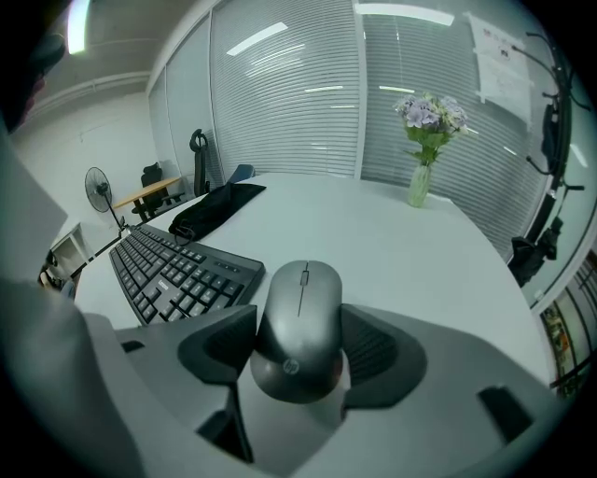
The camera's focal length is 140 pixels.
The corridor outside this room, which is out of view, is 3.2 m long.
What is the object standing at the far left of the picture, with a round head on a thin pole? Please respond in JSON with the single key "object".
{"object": "fan"}
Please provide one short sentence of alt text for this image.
A wide-angle view from a gripper shows office items on a pale table in a room with blinds.
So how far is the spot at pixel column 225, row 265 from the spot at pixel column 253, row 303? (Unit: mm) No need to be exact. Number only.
61
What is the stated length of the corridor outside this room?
3.2 m
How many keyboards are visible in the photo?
There is one keyboard in the photo.
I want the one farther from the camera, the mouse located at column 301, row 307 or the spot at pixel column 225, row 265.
spot at pixel column 225, row 265
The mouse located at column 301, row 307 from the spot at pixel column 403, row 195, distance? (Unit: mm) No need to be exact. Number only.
554
